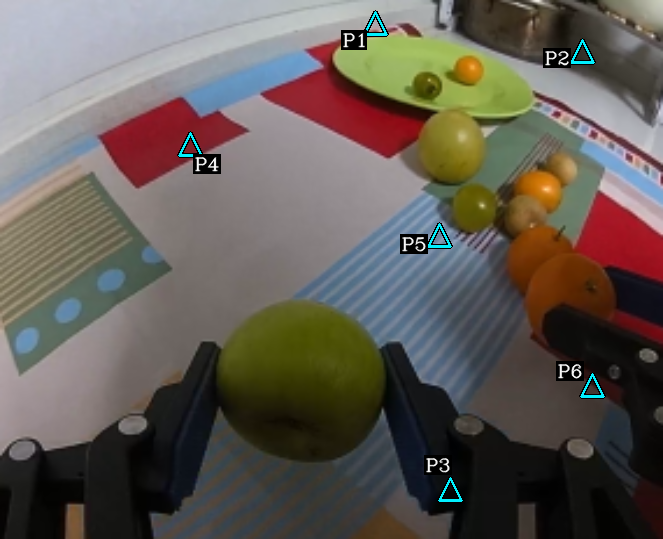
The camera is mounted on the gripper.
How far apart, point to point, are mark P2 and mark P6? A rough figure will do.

71 cm

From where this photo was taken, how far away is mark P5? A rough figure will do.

23 cm

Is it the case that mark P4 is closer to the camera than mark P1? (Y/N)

Y

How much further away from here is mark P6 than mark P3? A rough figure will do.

10 cm

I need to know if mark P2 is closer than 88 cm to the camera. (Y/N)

Y

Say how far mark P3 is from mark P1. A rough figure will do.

54 cm

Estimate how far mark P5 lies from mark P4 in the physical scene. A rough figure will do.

20 cm

